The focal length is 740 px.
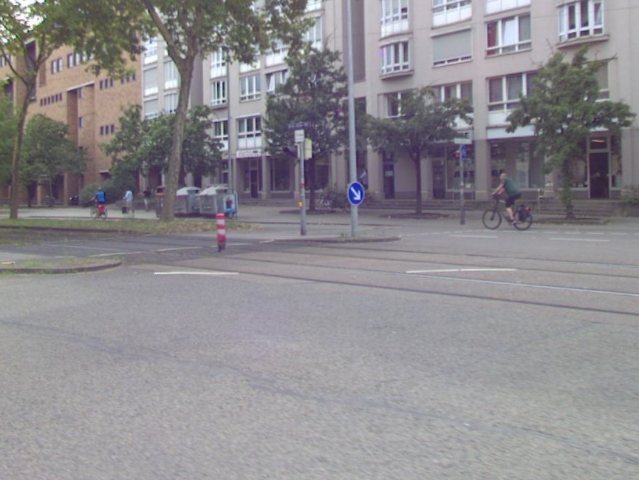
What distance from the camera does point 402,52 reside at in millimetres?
40011

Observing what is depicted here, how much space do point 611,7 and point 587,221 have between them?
9256 mm

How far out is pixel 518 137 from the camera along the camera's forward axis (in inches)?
1380

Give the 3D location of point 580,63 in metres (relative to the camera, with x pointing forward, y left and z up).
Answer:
(28.01, -9.88, 6.53)

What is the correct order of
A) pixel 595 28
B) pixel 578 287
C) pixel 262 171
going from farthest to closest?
pixel 262 171 > pixel 595 28 > pixel 578 287

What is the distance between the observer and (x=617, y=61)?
31.1 meters

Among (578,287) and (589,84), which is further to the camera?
(589,84)

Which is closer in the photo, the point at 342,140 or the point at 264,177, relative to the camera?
the point at 342,140

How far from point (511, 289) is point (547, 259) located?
4.19 meters

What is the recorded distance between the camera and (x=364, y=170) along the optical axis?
45.8 meters

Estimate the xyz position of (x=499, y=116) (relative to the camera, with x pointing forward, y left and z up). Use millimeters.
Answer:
(35904, -8684, 5870)

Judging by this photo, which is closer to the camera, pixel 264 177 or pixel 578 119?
pixel 578 119

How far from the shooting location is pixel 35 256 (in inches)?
692

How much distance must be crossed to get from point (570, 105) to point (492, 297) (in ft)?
67.9

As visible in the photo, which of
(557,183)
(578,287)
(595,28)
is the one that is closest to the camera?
(578,287)

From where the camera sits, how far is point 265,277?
12278mm

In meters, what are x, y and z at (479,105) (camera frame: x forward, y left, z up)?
(36.55, -7.91, 6.52)

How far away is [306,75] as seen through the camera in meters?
38.1

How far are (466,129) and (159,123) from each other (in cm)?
2685

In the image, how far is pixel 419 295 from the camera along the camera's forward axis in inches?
396

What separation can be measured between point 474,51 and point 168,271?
88.9 ft

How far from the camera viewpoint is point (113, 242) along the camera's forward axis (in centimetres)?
2143

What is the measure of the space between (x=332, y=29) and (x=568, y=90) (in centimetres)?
1996
